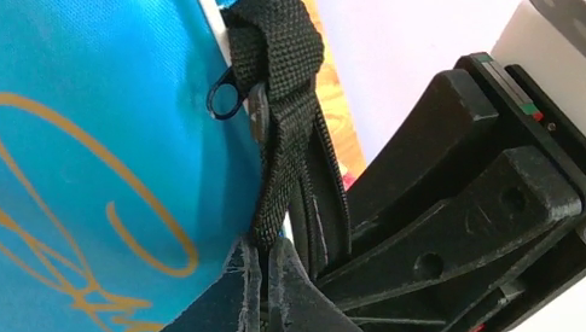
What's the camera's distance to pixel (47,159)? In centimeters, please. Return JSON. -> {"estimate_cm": 12.8}
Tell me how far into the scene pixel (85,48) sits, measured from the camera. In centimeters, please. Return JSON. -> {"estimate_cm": 11.1}
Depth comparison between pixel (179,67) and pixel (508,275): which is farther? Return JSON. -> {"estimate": "pixel (508,275)"}
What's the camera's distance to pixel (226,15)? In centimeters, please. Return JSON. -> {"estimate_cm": 10.7}
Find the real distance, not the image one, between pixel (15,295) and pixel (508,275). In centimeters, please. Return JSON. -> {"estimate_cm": 15.5}
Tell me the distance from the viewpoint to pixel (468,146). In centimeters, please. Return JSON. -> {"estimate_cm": 15.8}
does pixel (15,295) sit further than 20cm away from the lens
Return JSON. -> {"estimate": false}
